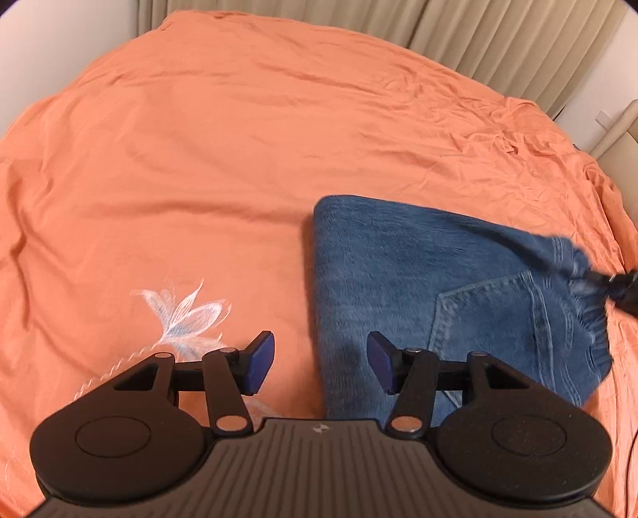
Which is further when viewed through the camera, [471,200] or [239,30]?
[239,30]

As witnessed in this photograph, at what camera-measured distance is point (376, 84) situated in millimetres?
524

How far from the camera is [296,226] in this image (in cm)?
26.4

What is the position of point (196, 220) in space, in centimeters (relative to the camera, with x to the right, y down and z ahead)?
(-10.3, -4.0, 23.7)

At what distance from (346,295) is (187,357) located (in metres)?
0.12

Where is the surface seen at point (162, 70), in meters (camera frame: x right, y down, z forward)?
(-0.259, -0.332, 0.366)

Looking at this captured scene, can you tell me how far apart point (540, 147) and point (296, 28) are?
0.79m

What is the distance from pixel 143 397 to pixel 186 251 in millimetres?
173

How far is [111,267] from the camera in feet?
0.63

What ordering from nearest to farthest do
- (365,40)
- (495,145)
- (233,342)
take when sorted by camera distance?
(233,342)
(495,145)
(365,40)

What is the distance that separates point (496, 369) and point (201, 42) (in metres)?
0.71

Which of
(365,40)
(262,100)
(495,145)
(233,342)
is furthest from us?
(365,40)

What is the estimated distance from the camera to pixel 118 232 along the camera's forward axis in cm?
20.8

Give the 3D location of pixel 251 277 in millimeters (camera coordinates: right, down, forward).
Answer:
(-51, 7, 225)

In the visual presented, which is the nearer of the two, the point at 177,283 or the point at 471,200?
the point at 177,283

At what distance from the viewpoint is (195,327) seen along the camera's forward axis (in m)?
0.19

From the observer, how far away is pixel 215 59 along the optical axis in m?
0.42

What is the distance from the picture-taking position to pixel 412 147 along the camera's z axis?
399 mm

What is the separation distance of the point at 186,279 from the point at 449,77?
93.7cm

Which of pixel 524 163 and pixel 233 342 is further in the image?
pixel 524 163

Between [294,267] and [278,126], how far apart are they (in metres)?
0.21

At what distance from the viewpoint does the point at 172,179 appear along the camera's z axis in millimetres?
251

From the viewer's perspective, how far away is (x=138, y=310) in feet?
0.61
